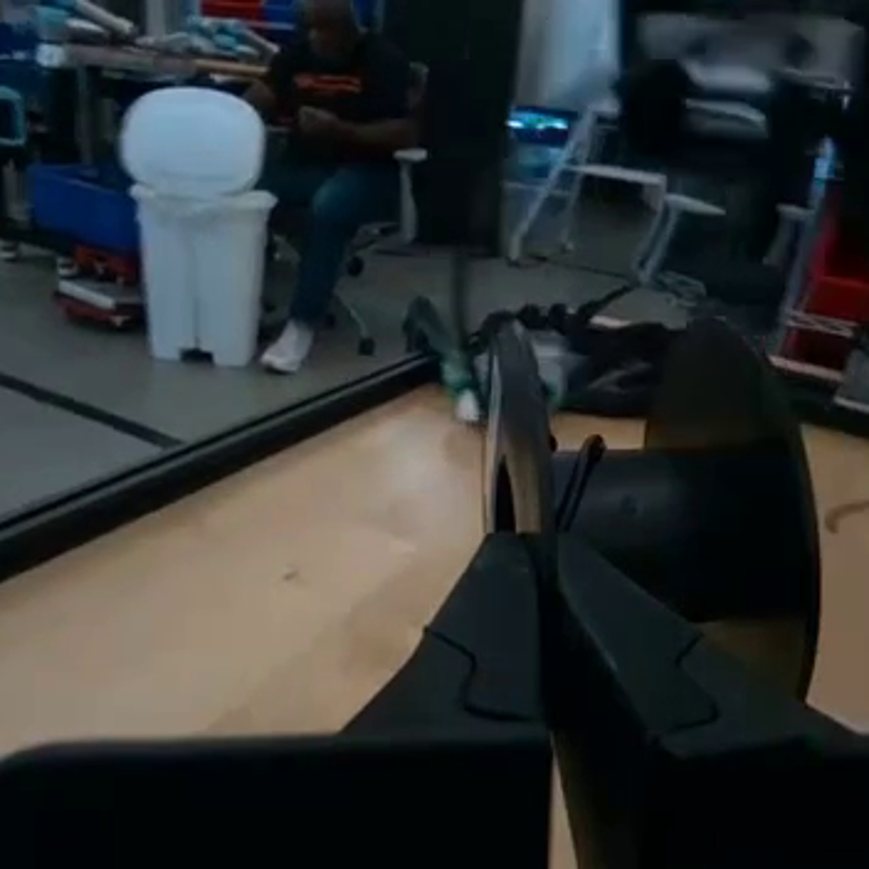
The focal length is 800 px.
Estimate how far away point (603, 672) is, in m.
0.072
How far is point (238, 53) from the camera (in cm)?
339.5
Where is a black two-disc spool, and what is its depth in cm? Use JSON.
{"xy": [697, 502], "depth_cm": 14.3}
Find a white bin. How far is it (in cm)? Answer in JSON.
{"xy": [203, 235], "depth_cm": 268.0}
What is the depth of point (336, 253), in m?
2.976
